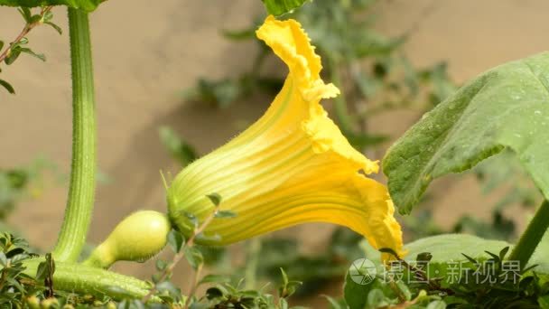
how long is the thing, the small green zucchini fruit 43 mm.
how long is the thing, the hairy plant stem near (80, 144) 115 mm.
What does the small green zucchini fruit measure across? 21 mm.
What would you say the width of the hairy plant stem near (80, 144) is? 10 mm.
